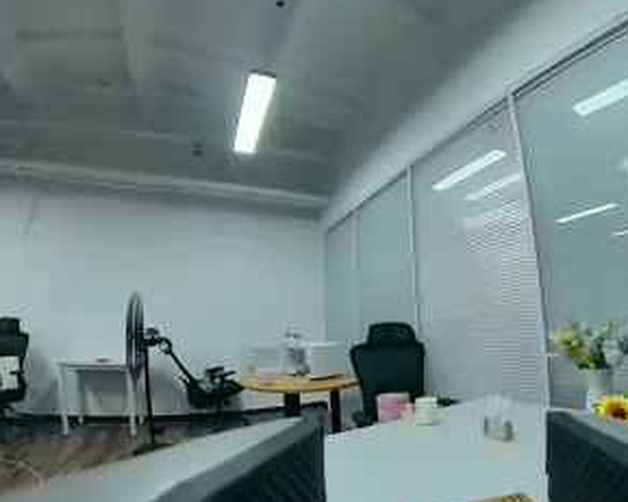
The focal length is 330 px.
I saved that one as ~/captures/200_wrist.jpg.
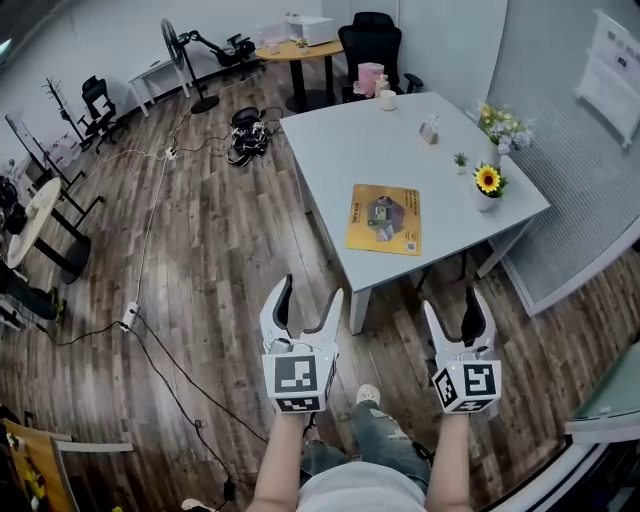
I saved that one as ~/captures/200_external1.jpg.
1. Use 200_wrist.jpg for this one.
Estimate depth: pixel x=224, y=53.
3.06 meters
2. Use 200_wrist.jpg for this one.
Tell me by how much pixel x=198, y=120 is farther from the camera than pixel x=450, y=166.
2.14 meters
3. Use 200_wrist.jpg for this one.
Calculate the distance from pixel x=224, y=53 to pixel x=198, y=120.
1.22 meters
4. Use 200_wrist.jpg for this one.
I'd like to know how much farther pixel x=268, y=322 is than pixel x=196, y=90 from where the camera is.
0.58 meters
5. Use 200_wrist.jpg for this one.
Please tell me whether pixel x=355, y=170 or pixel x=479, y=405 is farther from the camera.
pixel x=355, y=170
